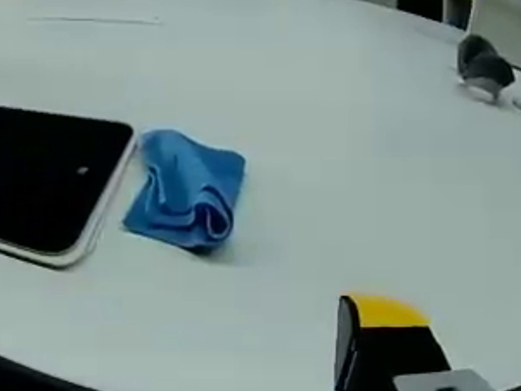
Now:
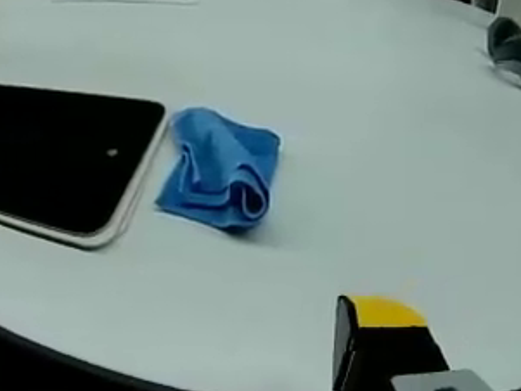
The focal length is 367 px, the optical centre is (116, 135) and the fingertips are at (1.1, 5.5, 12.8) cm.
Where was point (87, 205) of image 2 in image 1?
[55, 223]
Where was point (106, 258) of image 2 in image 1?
[73, 277]
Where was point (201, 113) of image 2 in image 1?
[168, 135]
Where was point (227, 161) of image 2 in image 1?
[192, 182]
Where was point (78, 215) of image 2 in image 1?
[47, 233]
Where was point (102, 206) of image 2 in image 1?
[71, 225]
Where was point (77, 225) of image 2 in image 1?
[45, 244]
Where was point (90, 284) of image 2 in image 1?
[58, 303]
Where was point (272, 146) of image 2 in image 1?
[237, 167]
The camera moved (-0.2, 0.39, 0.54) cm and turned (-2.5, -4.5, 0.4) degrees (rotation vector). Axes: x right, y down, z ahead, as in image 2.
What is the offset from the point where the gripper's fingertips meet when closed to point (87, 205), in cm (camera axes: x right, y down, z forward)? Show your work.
Match in image 1: (55, 223)
Lens distortion: small
Without the rotation = (55, 223) rotated by (2.5, 4.5, -0.4) degrees = (85, 206)
Disparity in x = 85 − 87 = -2 px, too small to triangulate
Estimated depth ≈ 23.4 cm
Right of the camera = (x − centre x) × depth ÷ focal length = (87 − 116) × 23.4 ÷ 367 = -1.8 cm
Down from the camera = (y − centre y) × depth ÷ focal length = (205 − 135) × 23.4 ÷ 367 = 4.5 cm
Offset = (right, down, depth) − fingertips = (-1.8, 4.5, 23.4) − (1.1, 5.5, 12.8) = (-2.9, -1.0, 10.6) cm
Between the fingers? no
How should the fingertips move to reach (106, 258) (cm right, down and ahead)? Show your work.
Match in image 1: (73, 277)
Lens distortion: small
Without the rotation = (73, 277) rotated by (2.5, 4.5, -0.4) degrees = (103, 258)
Disparity in x = 103 − 106 = -3 px, too small to triangulate
Estimated depth ≈ 20.5 cm
Right of the camera ≈ -0.6 cm
Down from the camera ≈ 7.2 cm
Offset = (right, down, depth) − fingertips = (-0.6, 7.2, 20.5) − (1.1, 5.5, 12.8) = (-1.7, 1.7, 7.7) cm
Between the fingers? no
